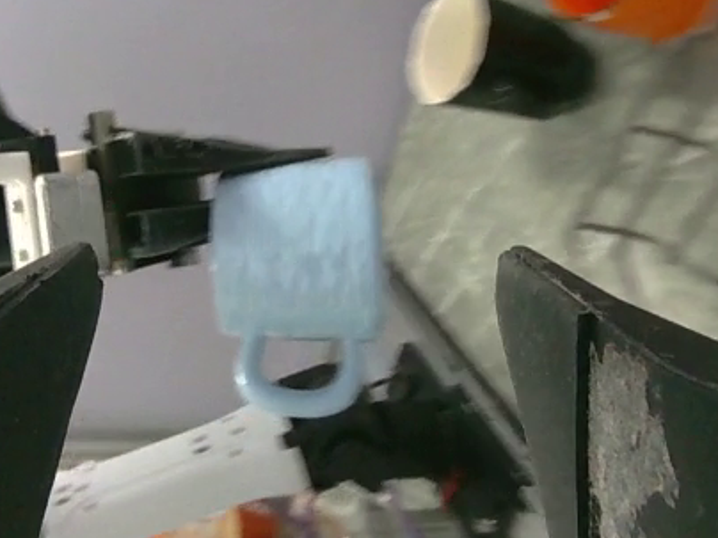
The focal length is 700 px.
Tearing strips off a print of this image starting at its top, which of the light-blue mug @ column 297, row 228 or the black mug @ column 486, row 54 is torn away first? The black mug.
If the light-blue mug @ column 297, row 228 started tipping sideways toward the black mug @ column 486, row 54, which side of the light-blue mug @ column 297, row 228, left or right as the camera sees it, would need a brace? Right.
If a robot told to pick up whichever of the black mug @ column 486, row 54 or the light-blue mug @ column 297, row 228 is on the left grabbed the wrong one, which did it grab? The black mug.
